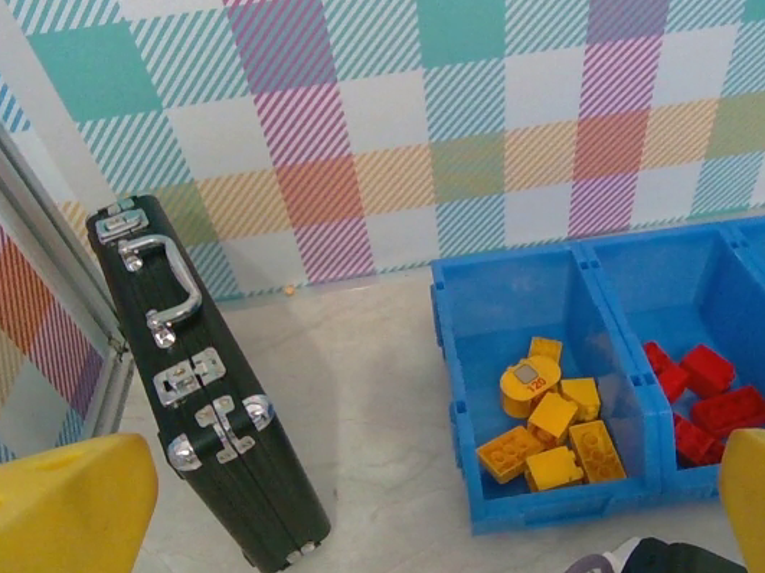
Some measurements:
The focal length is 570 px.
Is the black latched case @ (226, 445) at a distance of less than 10 cm from the tips of the gripper fingers? -> nope
I want to know the distance between the gripper fingertips and the orange-yellow brick @ (504, 455). I need it in centimetres. -> approximately 44.0 cm
